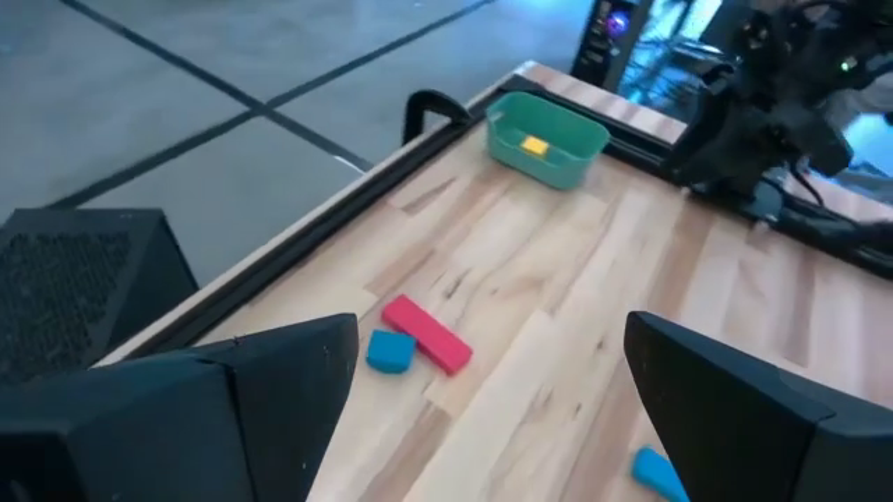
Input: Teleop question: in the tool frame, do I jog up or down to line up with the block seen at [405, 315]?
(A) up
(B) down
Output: (B) down
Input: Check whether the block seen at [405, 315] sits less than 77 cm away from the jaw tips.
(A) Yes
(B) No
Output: (A) Yes
